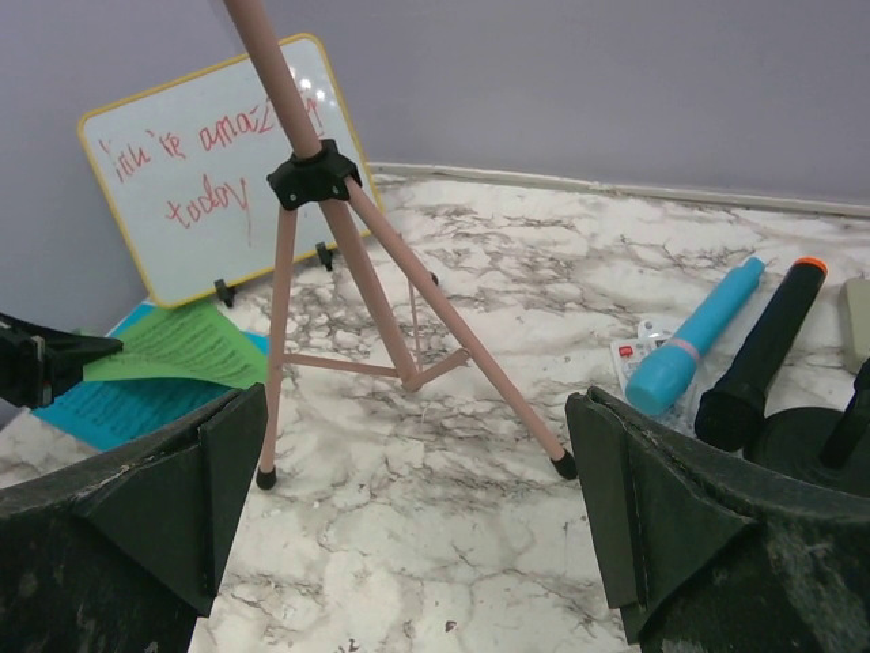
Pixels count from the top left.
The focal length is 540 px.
Which side should I shove the black microphone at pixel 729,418 from, left or right, so it slides out of the frame across the more distant side edge?
a) left b) right

b

Suppose someone nudged the black microphone closer to the gripper. In the camera's view, would it shift right or left?
a) left b) right

a

Does dragging the round-based mic holder at pixel 813,445 rightward take it away from the middle of the image?
a) no b) yes

b

